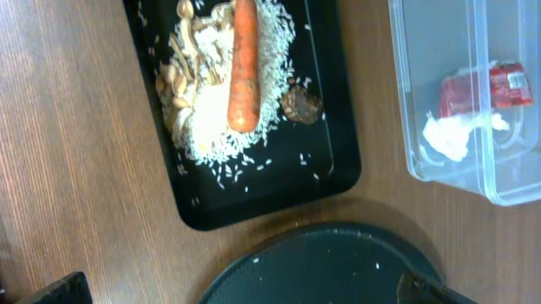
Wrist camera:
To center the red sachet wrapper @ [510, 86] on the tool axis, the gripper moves 0.30 meters right and 0.01 meters up.
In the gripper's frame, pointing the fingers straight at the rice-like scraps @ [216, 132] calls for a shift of 0.03 meters left and 0.03 meters down.
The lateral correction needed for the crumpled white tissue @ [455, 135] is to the right.
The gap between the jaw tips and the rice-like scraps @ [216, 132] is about 0.23 meters.
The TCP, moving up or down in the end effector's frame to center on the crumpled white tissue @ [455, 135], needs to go 0.03 meters down.
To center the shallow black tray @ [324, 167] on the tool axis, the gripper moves 0.09 meters right and 0.07 meters down.
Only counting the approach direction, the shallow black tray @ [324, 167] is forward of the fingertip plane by 0.25 meters.
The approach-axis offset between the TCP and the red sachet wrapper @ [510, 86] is 0.29 meters.
